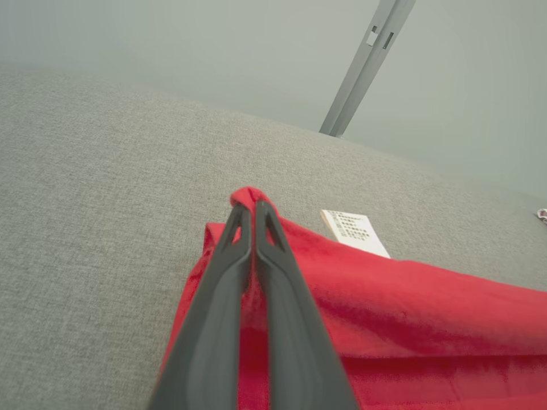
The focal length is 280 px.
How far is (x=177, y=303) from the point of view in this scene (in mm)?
157

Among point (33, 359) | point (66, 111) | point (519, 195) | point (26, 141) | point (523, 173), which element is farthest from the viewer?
point (523, 173)

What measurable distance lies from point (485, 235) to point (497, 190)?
20.0 centimetres

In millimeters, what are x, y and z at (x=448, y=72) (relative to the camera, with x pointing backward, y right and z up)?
(-681, 416, 317)

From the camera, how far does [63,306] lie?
0.440 ft

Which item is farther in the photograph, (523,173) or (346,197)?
(523,173)

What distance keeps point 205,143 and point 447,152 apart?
2.601 feet

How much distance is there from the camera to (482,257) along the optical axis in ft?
0.949

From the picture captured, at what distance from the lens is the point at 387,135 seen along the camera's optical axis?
78.3 centimetres

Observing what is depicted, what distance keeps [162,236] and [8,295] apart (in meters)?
0.087

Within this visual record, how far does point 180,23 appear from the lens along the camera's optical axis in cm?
55.2

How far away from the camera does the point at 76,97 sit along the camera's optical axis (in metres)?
0.275

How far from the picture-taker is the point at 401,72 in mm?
675

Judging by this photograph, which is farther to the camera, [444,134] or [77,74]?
[444,134]

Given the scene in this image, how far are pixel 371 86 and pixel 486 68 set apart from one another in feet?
0.888

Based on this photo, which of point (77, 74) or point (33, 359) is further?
point (77, 74)

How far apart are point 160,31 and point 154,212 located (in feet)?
1.800

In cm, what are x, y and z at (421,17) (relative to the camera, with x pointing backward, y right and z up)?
(-60.1, 31.7, 40.2)

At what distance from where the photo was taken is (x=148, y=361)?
0.133 m

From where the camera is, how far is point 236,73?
632mm

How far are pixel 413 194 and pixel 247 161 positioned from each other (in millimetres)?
202

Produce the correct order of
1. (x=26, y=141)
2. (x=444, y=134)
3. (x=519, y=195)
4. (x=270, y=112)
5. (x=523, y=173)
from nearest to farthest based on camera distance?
(x=26, y=141) < (x=519, y=195) < (x=270, y=112) < (x=444, y=134) < (x=523, y=173)

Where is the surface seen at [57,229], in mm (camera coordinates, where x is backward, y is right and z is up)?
(-160, -136, -16)
